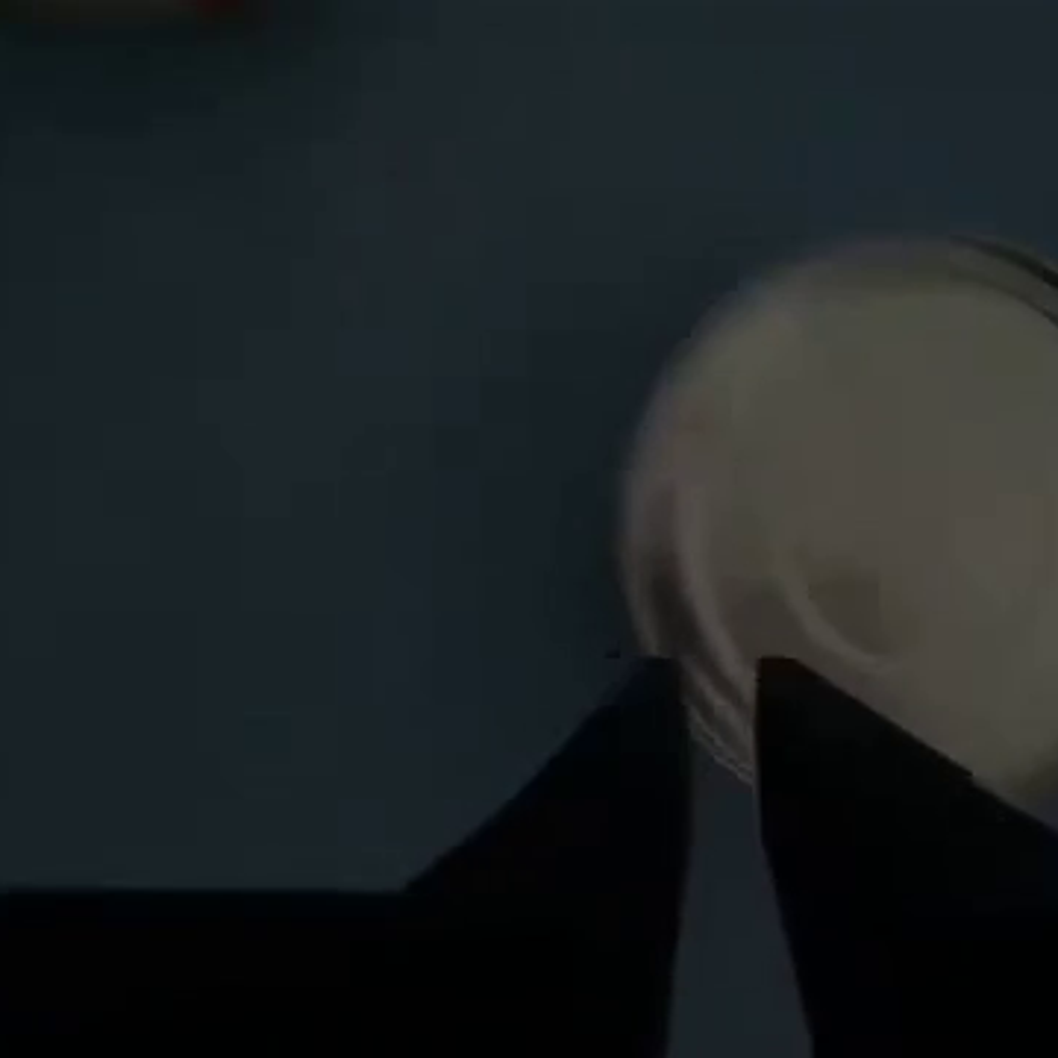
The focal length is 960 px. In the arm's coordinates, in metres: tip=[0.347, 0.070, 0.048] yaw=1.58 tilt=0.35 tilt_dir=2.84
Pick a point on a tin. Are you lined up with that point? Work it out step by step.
Tin: pixel (915, 512)
Going straight down, the gripper lands at: (702, 680)
Gap right in the picture: about 0.028 m
Gap up in the picture: about 0.022 m
Picture right, in the arm's axes = (cos(yaw), sin(yaw)) = (cos(1.58), sin(1.58)) = (-0.009, 1.000)
Picture up, in the arm's axes = (-sin(yaw), cos(yaw)) = (-1.000, -0.009)
Move = gap right * picture right + gap up * picture up = 0.028 * (-0.009, 1.000) + 0.022 * (-1.000, -0.009) = (-0.022, 0.028) m
New position = tip + move = (0.347, 0.070) + (-0.022, 0.028) = (0.325, 0.098) m
Distance to move = sqrt((-0.022)^2 + 0.028^2) = 0.036 m
Lined up (within 0.02 m)? 0.036 >= 0.02, so no
